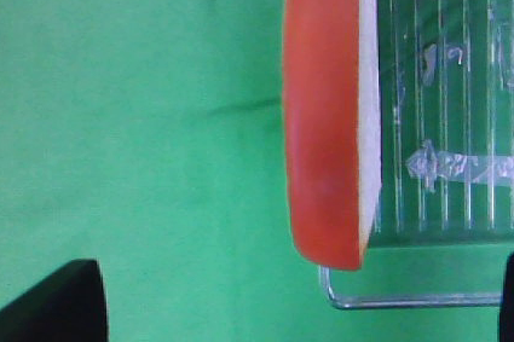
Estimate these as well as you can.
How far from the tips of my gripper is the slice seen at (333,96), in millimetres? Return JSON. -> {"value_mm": 51}
